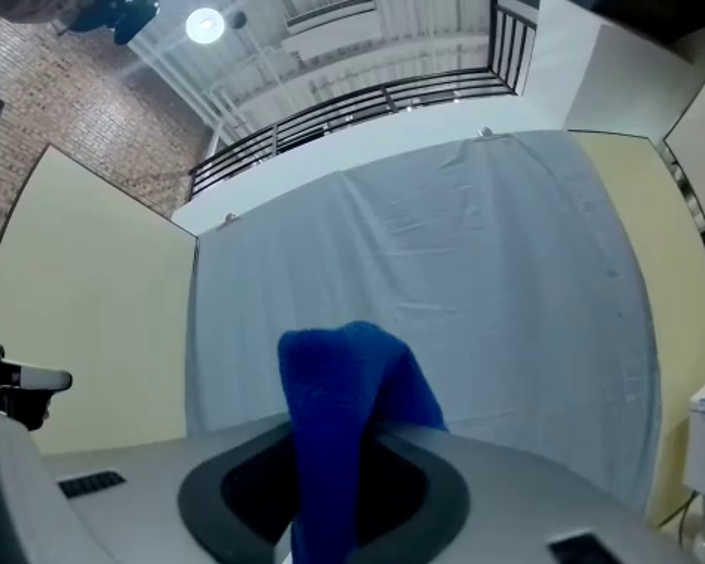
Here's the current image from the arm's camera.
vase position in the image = no vase in this image
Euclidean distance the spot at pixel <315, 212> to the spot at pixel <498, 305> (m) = 0.68
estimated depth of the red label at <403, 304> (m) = can't see any red label
